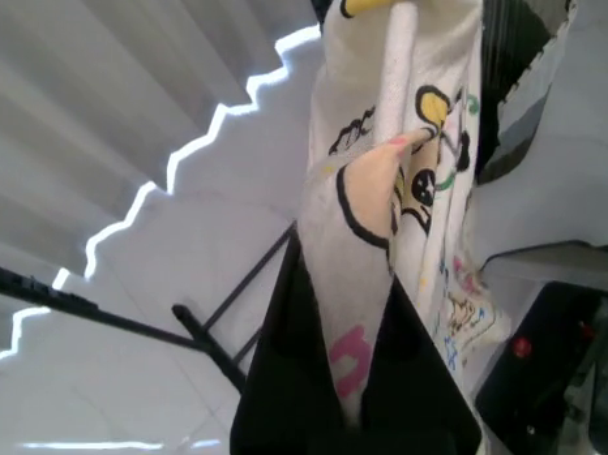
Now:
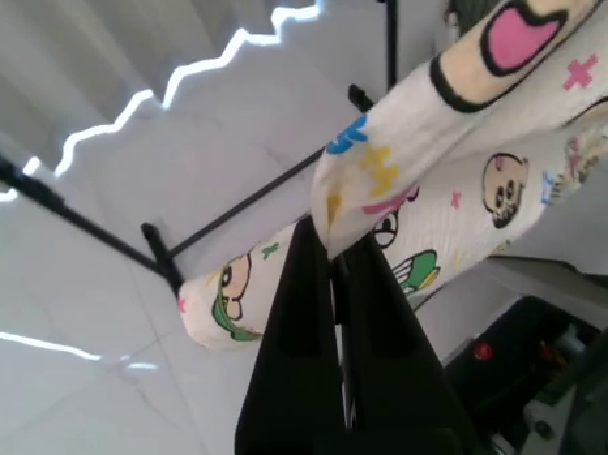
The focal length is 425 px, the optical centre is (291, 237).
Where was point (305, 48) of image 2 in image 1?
[285, 108]
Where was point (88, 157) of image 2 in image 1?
[109, 254]
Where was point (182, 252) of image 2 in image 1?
[215, 323]
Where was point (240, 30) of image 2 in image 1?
[220, 106]
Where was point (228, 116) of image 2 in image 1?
[228, 186]
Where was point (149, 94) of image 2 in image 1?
[152, 185]
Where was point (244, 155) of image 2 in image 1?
[251, 218]
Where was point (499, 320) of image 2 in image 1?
[529, 313]
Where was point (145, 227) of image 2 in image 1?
[176, 309]
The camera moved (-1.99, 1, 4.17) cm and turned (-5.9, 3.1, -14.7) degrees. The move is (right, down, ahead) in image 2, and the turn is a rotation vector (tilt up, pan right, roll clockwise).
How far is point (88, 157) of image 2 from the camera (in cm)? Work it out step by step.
Match in image 1: (109, 254)
Lens distortion: small
Corrected for the turn = (109, 254) rotated by (5.9, -3.1, 14.7) degrees = (87, 159)
Shift in y = 159 - 157 = 2 px, too small to triangulate
Depth by eye ~ 133.7 cm
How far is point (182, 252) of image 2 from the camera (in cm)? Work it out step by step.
Match in image 1: (215, 323)
Lens distortion: small
Corrected for the turn = (215, 323) rotated by (5.9, -3.1, 14.7) degrees = (179, 255)
Shift in x = 179 - 182 = -3 px, too small to triangulate
Depth by eye ~ 116.1 cm
